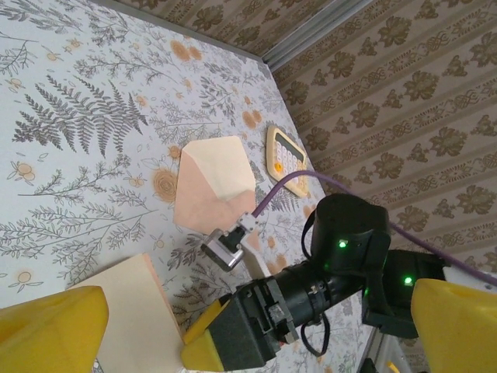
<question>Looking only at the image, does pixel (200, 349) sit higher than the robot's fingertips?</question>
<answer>No.</answer>
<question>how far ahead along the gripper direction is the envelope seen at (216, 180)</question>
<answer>That'd be 0.351 m.</answer>
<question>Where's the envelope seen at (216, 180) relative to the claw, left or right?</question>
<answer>Easy: left.</answer>
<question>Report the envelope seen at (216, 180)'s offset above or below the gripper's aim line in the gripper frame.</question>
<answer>Move the gripper 0.122 m down.</answer>
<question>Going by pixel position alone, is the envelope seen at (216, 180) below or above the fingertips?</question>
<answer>In the frame, the envelope seen at (216, 180) is above the fingertips.</answer>
